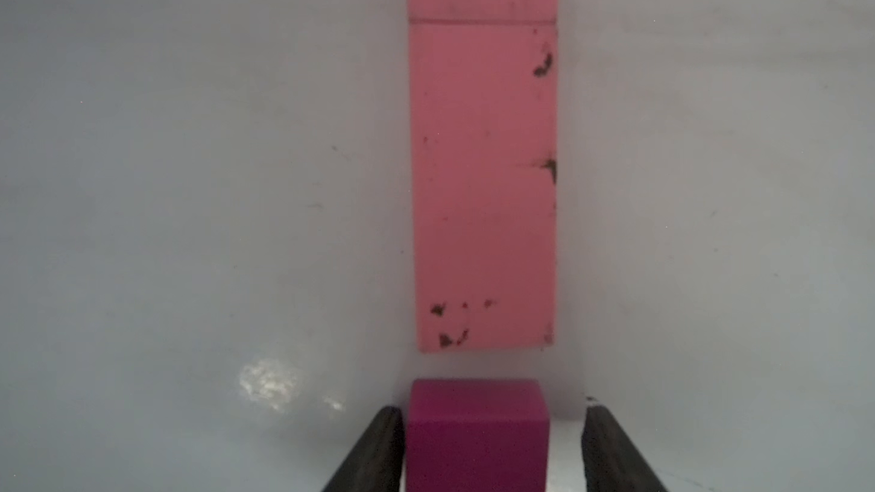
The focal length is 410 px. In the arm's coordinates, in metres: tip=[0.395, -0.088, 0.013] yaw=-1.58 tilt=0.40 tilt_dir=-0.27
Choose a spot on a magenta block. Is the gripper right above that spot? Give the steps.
Magenta block: pixel (476, 469)
Where the gripper would land: (496, 432)
Offset right in the image ≈ -0.005 m
Offset up in the image ≈ 0.001 m
Image right, in the arm's axes = (cos(yaw), sin(yaw)) = (cos(-1.58), sin(-1.58)) = (-0.009, -1.000)
Image up, in the arm's axes = (-sin(yaw), cos(yaw)) = (1.000, -0.009)
Move = offset right * image right + offset up * image up = -0.005 * (-0.009, -1.000) + 0.001 * (1.000, -0.009) = (0.001, 0.005) m
Goal = tip + move = (0.395, -0.088) + (0.001, 0.005) = (0.396, -0.083) m
Distance to move = sqrt(0.001^2 + 0.005^2) = 0.005 m
Lined up (within 0.02 m)? 0.005 < 0.02, so yes
